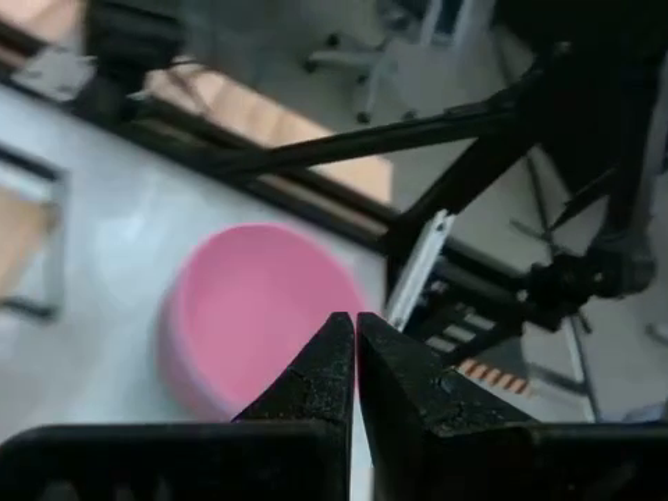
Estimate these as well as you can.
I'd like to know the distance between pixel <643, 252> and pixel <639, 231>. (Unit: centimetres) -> 3.2 cm
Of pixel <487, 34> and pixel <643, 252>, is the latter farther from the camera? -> no
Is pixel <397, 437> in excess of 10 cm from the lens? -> no
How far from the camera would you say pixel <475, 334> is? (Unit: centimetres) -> 68.1 cm
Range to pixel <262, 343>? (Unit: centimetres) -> 34.4 cm
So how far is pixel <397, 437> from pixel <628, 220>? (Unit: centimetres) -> 63.2 cm
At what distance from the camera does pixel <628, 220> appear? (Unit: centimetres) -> 58.5 cm
